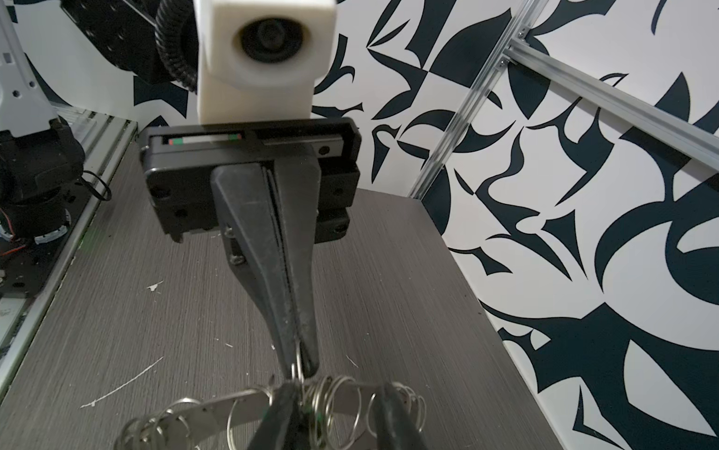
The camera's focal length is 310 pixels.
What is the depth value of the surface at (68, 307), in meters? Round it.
0.35 m, roughly.
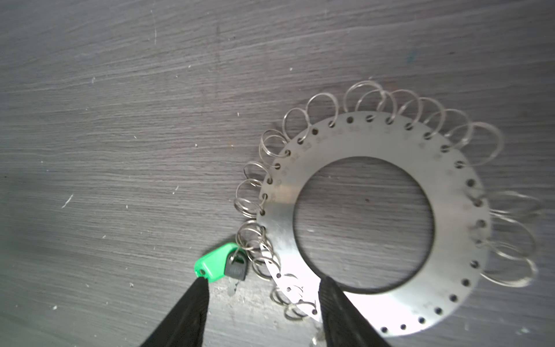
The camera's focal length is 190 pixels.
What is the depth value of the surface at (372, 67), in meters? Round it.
0.13 m, roughly.
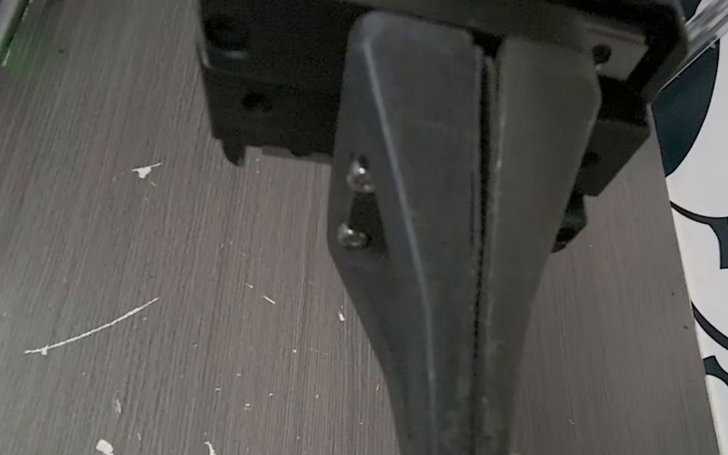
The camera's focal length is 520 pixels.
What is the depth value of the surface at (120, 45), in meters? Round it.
0.48 m, roughly.
